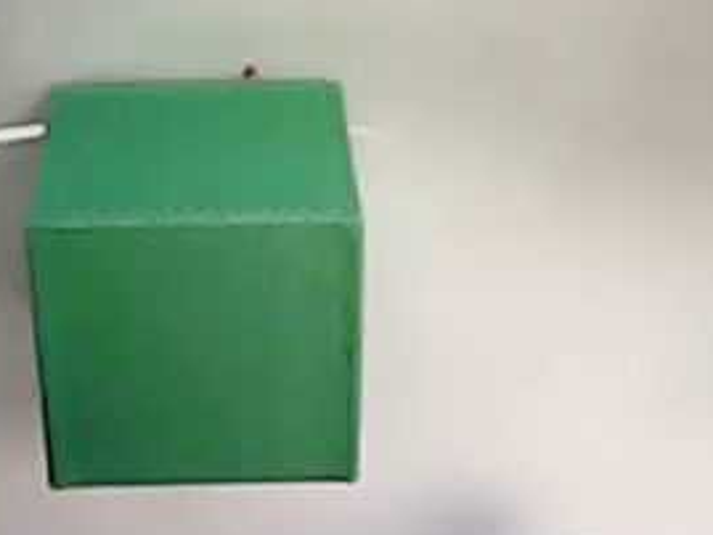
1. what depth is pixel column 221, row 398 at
9.3 cm
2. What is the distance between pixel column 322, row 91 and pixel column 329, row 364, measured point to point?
2.1 cm
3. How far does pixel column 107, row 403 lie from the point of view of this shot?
9.3 cm
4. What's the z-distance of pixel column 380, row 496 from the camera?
11.8 cm
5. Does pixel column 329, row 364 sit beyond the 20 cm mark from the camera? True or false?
false
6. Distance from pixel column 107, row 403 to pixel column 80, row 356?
0.4 cm
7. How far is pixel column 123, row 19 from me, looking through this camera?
9.7 cm
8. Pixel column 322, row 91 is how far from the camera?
10.2 cm
